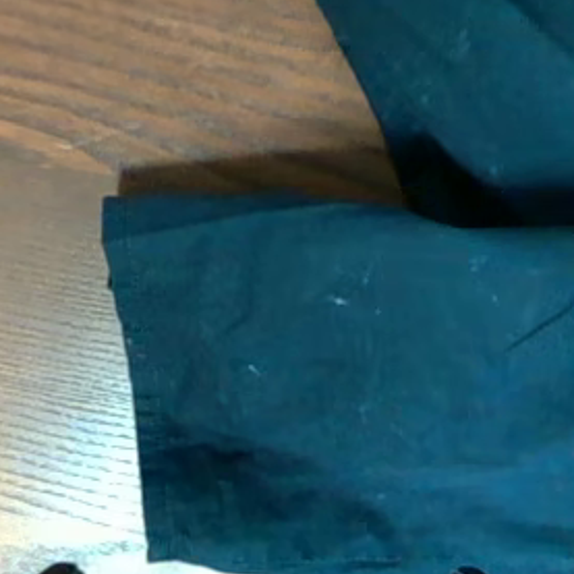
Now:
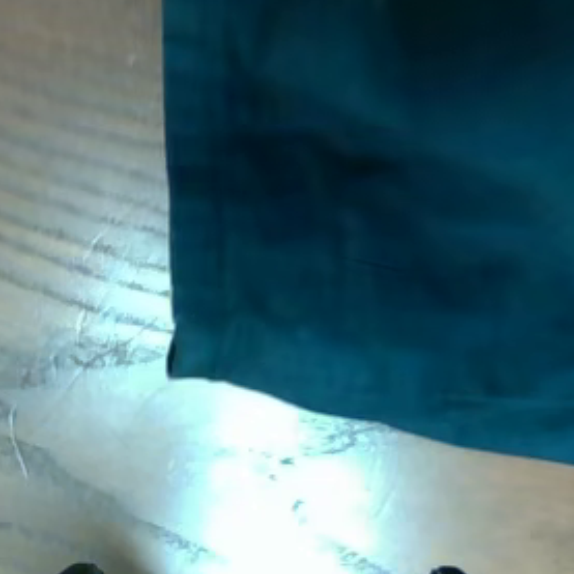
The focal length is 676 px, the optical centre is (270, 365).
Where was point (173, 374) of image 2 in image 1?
[149, 560]
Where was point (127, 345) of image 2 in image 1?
[126, 543]
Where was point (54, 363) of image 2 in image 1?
[89, 554]
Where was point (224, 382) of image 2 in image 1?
[175, 560]
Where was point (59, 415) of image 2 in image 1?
out of view
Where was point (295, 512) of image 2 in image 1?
out of view
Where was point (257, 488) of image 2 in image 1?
out of view
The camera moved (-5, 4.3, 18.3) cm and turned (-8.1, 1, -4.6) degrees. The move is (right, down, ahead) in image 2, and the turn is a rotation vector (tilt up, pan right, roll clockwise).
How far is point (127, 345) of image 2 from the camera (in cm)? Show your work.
In image 1: (126, 543)
Lens distortion: small
With the camera's turn undone = (126, 543) rotated by (8.1, -1, 4.6) degrees = (108, 432)
Shift in y = 432 − 345 = 87 px
Pixels from centre = 432 − 365 = 67 px
Depth = (focal length × move down − pixels from centre × move ahead) / shift = (676 × 4.3 − 67 × 18.3) / 87 = (2906.8 − 1226.1) / 87 = 1680.7 / 87 = 19.3 cm
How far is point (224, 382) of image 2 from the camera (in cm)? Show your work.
In image 1: (175, 560)
Lens distortion: small
With the camera's turn undone = (175, 560) rotated by (8.1, -1, 4.6) degrees = (155, 452)
Shift in y = 452 − 382 = 70 px
Pixels from centre = 452 − 365 = 87 px
Depth = (focal length × move down − pixels from centre × move ahead) / shift = (676 × 4.3 − 87 × 18.3) / 70 = (2906.8 − 1592.1) / 70 = 1314.7 / 70 = 18.8 cm
